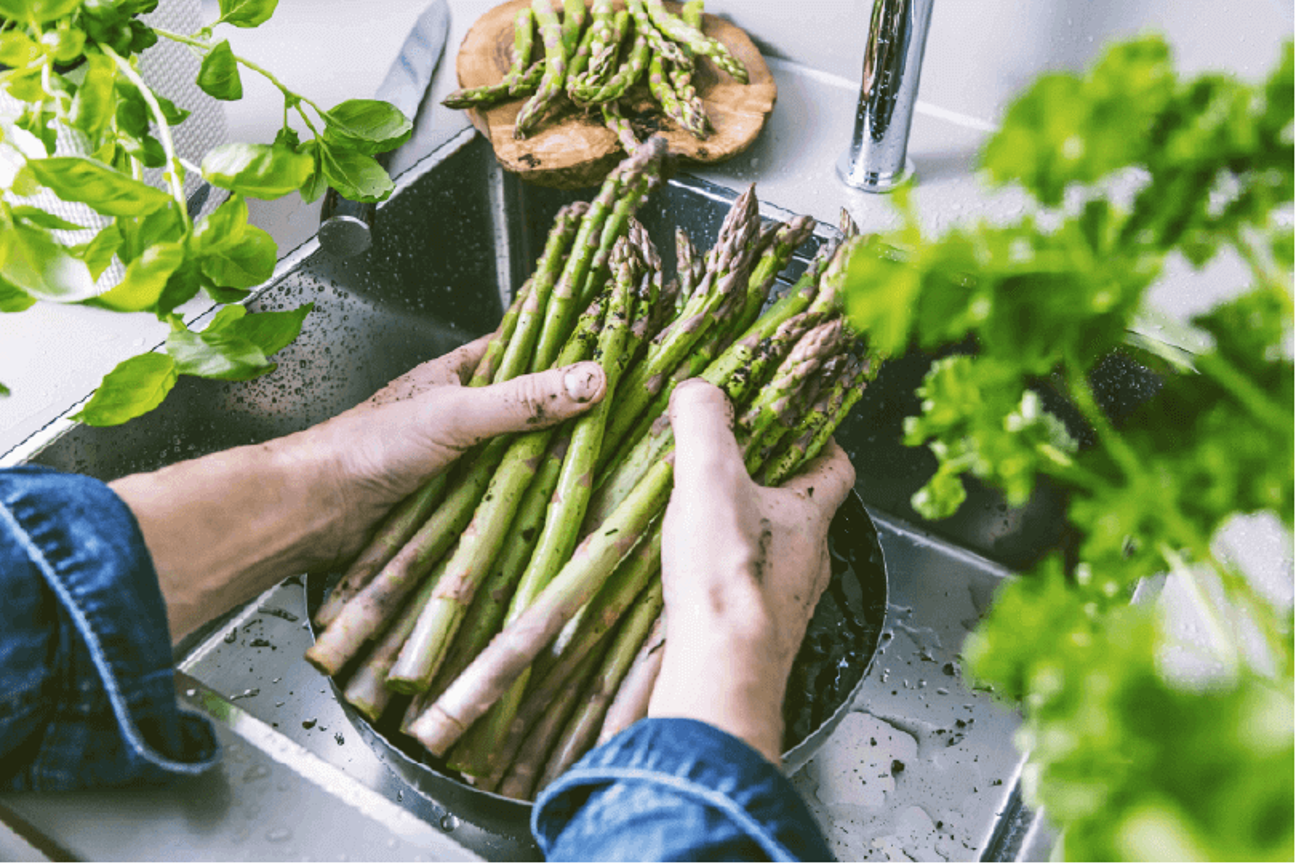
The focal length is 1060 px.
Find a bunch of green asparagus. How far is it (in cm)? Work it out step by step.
Position in the image: (586, 488)
Edges: (418, 738), (792, 220)
Size in the image = √((792 − 418)² + (738 − 220)²) = 639 px
Physical size ≈ 21.5 cm
Depth = focal length × physical size ÷ size in the image = 1060 × 21.5 ÷ 639 = 35.7 cm
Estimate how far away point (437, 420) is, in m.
0.357
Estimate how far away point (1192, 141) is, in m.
0.185
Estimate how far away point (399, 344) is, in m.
0.474
